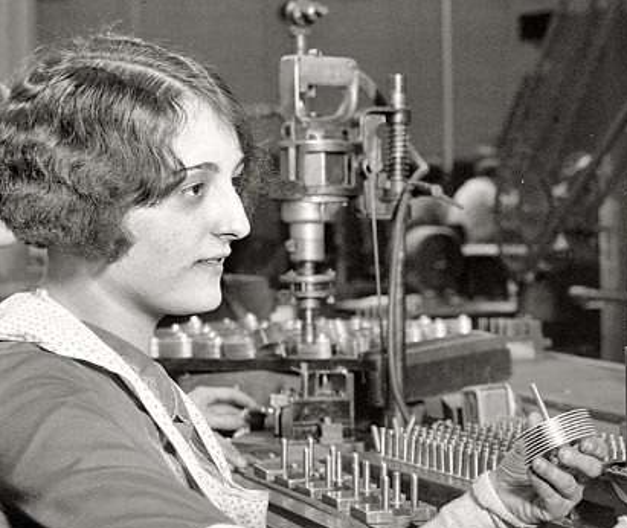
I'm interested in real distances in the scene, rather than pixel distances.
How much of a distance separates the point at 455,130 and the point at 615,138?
928 cm

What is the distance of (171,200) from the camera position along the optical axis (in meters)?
1.64

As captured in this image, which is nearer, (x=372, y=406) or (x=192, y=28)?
(x=372, y=406)

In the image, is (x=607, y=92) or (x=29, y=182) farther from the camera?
(x=607, y=92)

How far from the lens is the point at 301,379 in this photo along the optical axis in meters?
3.07

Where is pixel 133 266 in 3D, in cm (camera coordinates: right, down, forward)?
(-18, 0, 166)

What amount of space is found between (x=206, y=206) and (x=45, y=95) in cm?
20

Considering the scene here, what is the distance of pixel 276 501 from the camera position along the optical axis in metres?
2.46

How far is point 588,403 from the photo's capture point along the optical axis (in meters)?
2.88

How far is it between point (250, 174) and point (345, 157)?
3.23ft

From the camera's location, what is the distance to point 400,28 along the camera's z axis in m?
15.3

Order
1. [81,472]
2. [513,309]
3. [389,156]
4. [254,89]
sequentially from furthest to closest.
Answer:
[254,89] → [513,309] → [389,156] → [81,472]

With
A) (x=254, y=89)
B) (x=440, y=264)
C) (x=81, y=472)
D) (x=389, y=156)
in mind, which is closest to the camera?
(x=81, y=472)

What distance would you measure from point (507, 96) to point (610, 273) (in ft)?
31.7

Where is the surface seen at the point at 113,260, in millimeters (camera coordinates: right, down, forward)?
(-200, -4, 1657)

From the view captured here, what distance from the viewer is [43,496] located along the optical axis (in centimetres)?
143

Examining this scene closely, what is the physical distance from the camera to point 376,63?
15397 mm

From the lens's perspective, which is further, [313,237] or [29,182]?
[313,237]

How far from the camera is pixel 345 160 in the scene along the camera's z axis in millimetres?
2817

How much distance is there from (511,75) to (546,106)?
359 inches

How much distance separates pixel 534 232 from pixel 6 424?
4915 millimetres

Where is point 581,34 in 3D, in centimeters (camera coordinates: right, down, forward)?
(101, -86, 606)

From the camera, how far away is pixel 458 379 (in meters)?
3.08
